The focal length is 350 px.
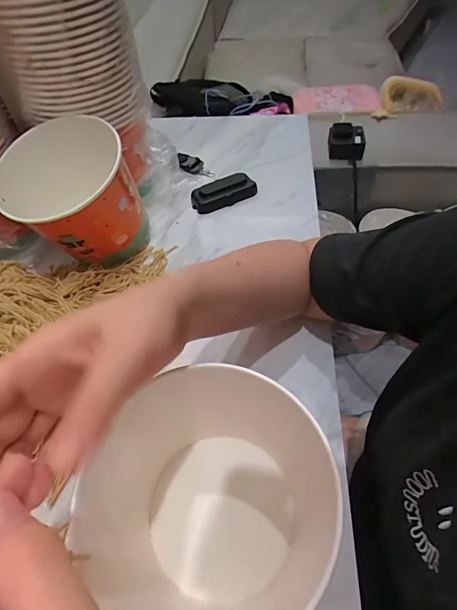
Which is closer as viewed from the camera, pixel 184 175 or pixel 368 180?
pixel 184 175

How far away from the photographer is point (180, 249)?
0.533 meters

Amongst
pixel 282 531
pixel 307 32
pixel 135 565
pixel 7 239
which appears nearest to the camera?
pixel 135 565

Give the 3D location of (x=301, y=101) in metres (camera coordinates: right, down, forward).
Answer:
(0.214, -0.598, 1.042)

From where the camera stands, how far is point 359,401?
0.972 meters

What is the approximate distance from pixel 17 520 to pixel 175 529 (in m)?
0.227

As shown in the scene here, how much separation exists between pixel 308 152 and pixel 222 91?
1.438 ft

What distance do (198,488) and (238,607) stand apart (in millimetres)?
91

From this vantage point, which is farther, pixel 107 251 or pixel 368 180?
pixel 368 180

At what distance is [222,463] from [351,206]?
2.172 feet

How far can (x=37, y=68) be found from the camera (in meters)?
0.419

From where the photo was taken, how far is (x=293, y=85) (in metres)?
1.182

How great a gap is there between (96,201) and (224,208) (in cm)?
22.2

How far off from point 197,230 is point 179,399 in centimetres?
29.0

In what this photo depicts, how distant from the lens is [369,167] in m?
0.742

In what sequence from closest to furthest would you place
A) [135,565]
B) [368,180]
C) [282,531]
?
[135,565] < [282,531] < [368,180]

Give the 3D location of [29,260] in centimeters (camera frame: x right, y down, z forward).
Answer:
(-30.7, -6.9, 54.7)

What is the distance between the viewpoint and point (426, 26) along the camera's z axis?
1.772 m

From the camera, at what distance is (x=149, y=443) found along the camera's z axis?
349 millimetres

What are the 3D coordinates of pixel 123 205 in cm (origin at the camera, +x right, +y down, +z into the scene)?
(-13.3, -12.7, 44.9)

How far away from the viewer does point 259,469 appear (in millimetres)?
336

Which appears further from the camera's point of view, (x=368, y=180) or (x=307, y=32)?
(x=307, y=32)

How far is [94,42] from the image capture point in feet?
1.391
